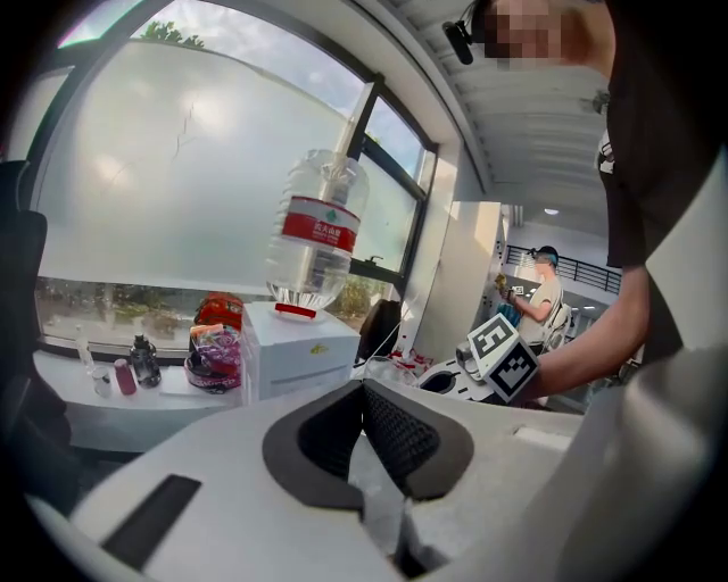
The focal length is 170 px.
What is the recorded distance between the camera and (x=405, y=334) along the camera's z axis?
1526 mm

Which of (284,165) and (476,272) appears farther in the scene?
(476,272)

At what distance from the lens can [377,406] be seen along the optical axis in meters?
0.083

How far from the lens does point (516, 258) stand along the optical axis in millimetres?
5326

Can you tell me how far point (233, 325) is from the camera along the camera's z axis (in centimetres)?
66.7

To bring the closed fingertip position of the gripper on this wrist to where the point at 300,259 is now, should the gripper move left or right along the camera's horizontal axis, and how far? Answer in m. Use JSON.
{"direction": "left", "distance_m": 0.157}

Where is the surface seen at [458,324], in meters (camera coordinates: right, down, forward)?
(0.761, 0.272, 1.229)

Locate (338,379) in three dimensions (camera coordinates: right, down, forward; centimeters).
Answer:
(-7.8, 29.2, 51.9)

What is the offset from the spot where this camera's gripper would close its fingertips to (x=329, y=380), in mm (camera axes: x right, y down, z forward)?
(-111, 227, 381)

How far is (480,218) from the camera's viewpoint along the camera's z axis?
118.4 centimetres

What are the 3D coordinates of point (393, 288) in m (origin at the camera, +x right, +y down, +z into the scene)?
(0.306, -0.020, 1.689)

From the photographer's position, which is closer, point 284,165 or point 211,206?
point 211,206

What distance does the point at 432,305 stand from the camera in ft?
4.629

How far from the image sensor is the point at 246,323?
44.6 centimetres

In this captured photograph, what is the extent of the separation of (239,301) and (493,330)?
1000 mm

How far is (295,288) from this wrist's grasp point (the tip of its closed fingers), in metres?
0.356

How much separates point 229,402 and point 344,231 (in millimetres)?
807

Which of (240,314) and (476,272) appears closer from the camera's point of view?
(240,314)

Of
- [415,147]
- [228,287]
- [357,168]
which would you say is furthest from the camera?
[415,147]

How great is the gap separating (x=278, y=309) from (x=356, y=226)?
311 mm

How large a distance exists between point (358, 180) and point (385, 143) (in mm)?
1208

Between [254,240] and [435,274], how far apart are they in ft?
4.494

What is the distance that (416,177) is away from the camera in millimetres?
1575

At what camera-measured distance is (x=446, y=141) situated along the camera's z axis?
140.1 cm

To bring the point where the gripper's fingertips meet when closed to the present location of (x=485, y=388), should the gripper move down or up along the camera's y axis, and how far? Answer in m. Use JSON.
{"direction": "down", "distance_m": 0.064}

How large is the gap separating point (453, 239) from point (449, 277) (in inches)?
13.49

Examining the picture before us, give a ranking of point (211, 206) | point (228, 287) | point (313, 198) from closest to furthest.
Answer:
point (313, 198), point (211, 206), point (228, 287)
